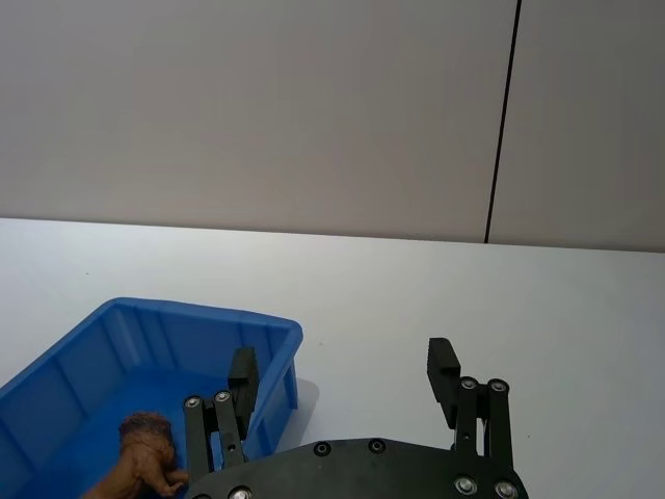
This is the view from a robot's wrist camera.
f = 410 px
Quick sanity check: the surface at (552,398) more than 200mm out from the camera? Yes.
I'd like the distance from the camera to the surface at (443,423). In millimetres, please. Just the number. 313
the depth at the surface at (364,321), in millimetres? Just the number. 420
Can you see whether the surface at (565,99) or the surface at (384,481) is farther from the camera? surface at (565,99)
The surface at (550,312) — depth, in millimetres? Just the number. 414
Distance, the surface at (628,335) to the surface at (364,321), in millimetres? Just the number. 248
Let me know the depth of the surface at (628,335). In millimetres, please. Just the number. 380
